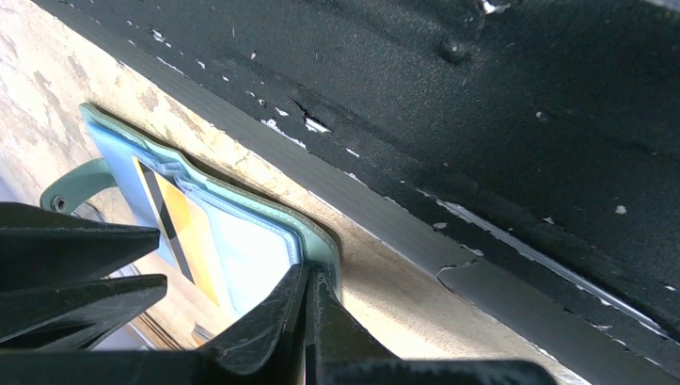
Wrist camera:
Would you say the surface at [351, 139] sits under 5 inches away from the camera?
Yes.
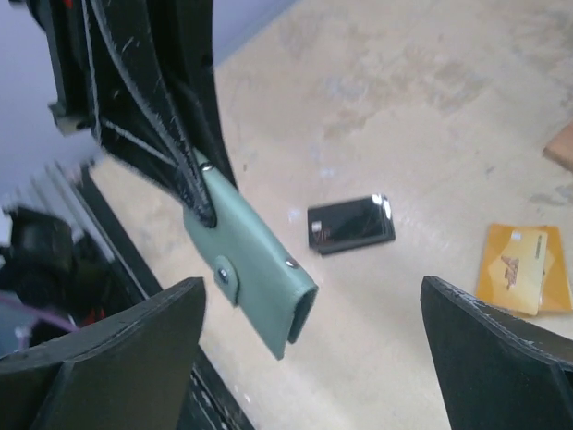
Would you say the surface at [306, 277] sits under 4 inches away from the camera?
No.
